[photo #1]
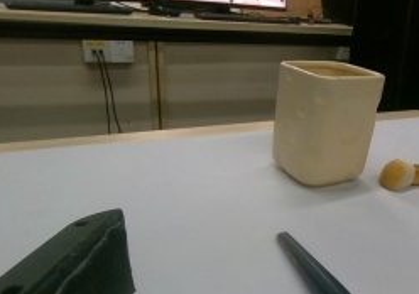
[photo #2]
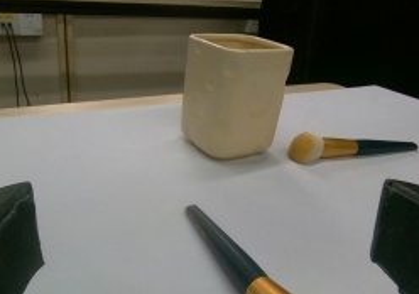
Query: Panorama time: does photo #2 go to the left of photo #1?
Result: No.
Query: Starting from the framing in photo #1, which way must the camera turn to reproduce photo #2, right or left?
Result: Right.
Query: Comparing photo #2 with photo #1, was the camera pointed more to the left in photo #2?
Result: No.
